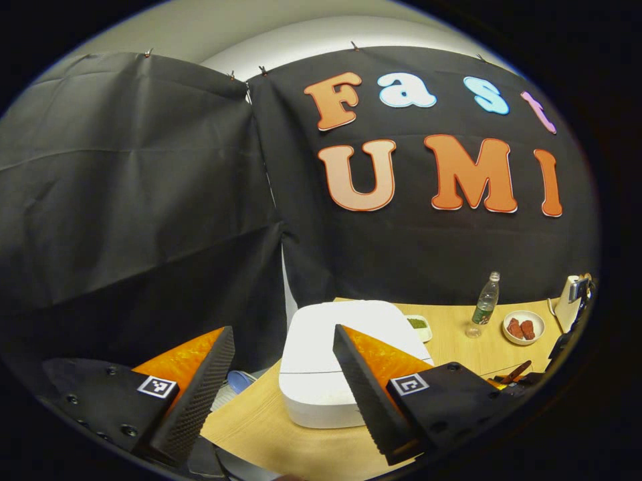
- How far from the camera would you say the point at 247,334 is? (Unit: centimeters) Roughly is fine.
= 91
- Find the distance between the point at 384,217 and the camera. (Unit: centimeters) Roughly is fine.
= 82
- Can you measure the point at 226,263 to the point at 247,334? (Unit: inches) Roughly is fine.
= 18
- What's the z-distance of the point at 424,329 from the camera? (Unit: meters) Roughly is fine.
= 0.61
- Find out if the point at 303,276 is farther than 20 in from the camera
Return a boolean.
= true
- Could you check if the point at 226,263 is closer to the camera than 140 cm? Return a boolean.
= true
